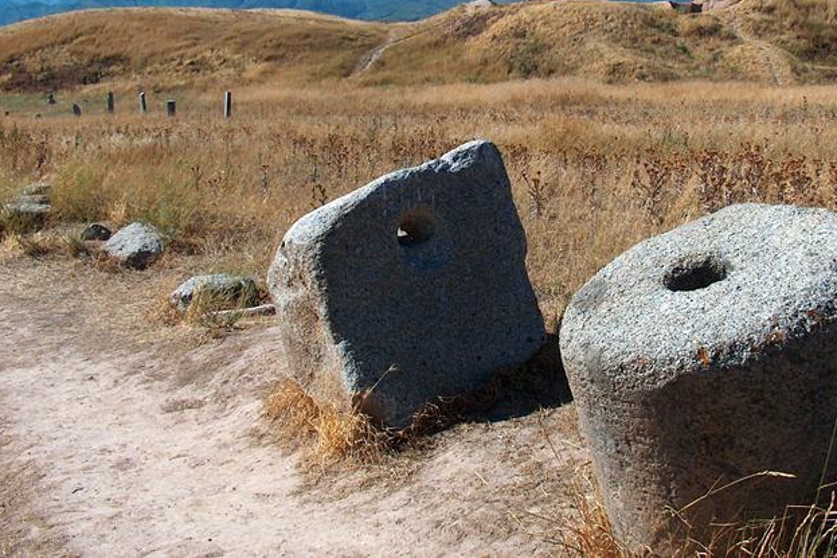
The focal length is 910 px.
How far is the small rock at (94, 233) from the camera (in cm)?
925.8
